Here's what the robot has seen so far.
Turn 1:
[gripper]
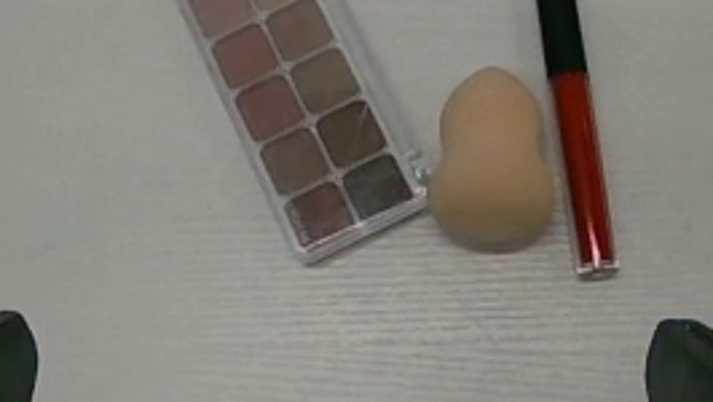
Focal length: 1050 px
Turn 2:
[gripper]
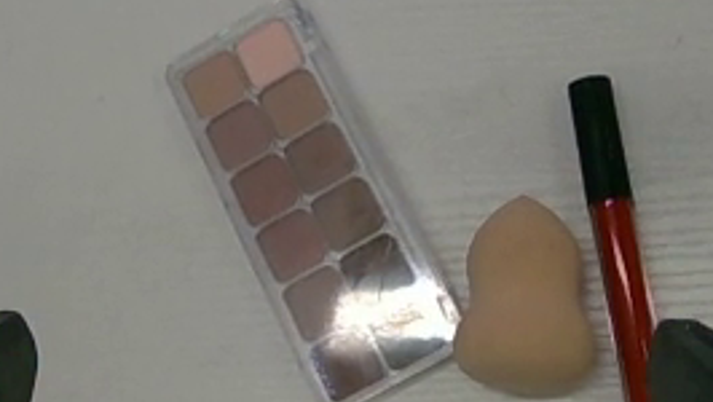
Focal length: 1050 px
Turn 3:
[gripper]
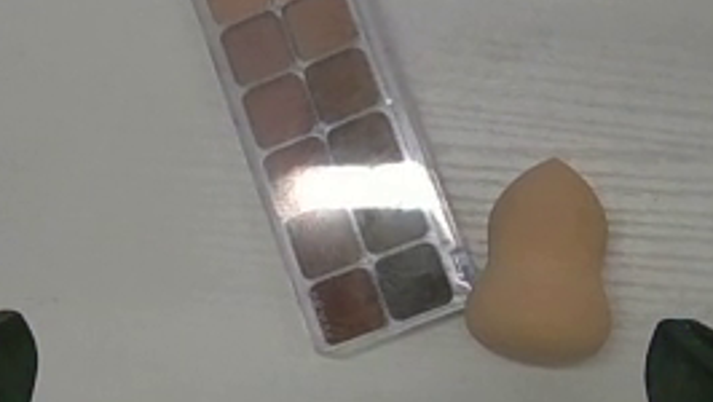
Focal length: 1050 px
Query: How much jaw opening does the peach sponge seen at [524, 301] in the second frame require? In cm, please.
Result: 3 cm
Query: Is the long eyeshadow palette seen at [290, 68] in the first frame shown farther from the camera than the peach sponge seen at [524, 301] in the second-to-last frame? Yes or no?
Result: yes
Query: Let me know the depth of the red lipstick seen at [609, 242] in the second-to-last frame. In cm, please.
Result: 30 cm
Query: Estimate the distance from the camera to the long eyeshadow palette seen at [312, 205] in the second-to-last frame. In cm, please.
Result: 33 cm
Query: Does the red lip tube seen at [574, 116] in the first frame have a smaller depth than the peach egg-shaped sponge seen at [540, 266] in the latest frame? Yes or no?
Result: no
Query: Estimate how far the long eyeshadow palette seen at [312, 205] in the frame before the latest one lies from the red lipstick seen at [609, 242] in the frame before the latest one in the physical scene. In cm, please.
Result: 9 cm
